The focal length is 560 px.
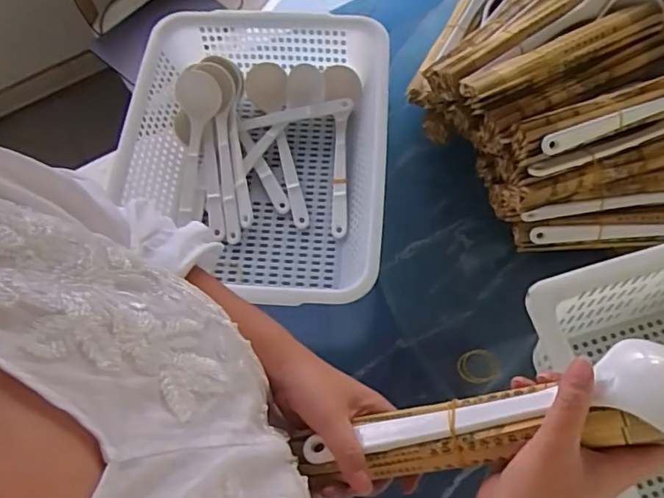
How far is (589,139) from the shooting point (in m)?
0.64

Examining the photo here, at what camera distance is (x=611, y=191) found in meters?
0.70

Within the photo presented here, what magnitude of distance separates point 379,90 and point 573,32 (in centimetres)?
28.4

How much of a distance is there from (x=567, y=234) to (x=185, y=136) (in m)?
0.59

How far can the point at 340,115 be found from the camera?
865mm

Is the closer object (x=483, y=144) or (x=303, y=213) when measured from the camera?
(x=483, y=144)

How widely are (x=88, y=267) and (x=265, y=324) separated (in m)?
0.18

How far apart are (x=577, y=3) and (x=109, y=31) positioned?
48.39 inches

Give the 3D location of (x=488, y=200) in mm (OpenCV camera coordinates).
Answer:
(222, -69, 785)

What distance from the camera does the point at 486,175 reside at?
0.77 meters

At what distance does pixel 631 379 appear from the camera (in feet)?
1.08

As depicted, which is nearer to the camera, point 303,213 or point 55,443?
point 55,443

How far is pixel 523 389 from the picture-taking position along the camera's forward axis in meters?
0.37

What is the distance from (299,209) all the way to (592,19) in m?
0.47

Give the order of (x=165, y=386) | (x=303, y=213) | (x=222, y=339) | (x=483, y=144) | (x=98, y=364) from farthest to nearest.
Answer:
(x=303, y=213)
(x=483, y=144)
(x=222, y=339)
(x=165, y=386)
(x=98, y=364)

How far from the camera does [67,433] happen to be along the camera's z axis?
0.23 m

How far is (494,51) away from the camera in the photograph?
0.71 metres

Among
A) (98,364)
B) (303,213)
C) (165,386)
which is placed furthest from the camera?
(303,213)

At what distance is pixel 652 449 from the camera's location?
1.116ft

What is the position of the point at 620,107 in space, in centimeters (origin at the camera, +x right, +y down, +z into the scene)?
(33.4, -16.3, 64.3)

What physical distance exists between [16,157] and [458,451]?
0.34 metres

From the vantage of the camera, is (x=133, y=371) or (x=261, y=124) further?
(x=261, y=124)

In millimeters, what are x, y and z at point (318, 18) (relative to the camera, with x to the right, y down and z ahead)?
(-19, -335, 809)
